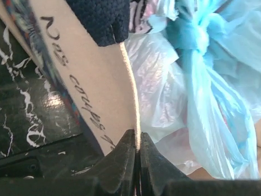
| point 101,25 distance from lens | 11.5 cm |
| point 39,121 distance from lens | 37.9 cm |
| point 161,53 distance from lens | 18.3 cm |
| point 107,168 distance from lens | 8.7 cm |
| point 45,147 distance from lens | 39.0 cm |
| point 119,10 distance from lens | 11.6 cm |
